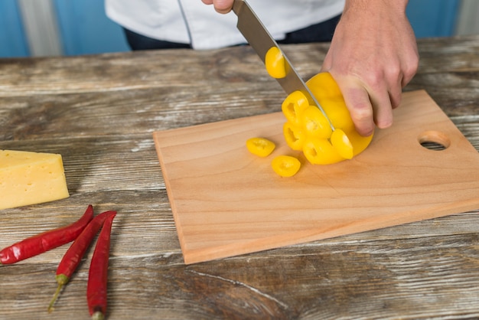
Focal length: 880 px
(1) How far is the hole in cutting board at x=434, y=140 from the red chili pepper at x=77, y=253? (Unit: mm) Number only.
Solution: 482
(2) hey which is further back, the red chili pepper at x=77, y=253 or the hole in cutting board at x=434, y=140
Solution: hole in cutting board
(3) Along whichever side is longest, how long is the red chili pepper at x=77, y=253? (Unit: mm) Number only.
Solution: 123
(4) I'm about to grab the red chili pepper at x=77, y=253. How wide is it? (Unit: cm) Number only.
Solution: 1.8
